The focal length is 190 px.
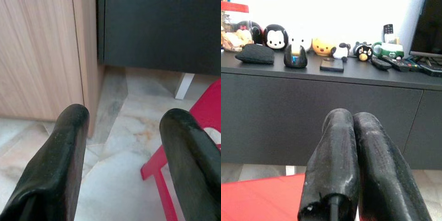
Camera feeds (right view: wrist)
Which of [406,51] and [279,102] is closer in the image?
[279,102]

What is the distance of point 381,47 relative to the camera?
84.2cm

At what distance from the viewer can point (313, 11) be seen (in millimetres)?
789

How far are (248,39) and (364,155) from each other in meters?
0.778

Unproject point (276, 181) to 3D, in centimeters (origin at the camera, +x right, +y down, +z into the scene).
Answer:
(-8.9, 11.5, 30.2)

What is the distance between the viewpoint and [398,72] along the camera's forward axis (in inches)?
26.26

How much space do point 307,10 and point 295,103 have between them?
1.521 feet

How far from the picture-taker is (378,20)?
2.729 ft

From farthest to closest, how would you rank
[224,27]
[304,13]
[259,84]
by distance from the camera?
[304,13] → [224,27] → [259,84]

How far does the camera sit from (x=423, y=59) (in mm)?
807

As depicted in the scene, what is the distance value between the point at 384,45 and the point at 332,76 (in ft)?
1.403

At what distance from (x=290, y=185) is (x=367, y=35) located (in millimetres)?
765

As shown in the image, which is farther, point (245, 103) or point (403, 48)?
point (403, 48)

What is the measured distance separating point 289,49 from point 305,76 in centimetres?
11.0

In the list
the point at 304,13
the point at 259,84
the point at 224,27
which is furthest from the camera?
the point at 304,13

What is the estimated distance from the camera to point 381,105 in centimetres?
57.4

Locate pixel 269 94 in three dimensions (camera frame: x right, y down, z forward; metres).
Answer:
(-0.182, -0.047, 0.551)

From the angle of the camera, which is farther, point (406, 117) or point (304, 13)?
point (304, 13)

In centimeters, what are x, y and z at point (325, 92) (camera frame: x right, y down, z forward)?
(-1.7, -5.2, 55.3)

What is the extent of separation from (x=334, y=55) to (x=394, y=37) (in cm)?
31.1

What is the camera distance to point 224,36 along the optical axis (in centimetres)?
66.2

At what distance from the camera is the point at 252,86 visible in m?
0.538

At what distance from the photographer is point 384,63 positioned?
2.283 ft
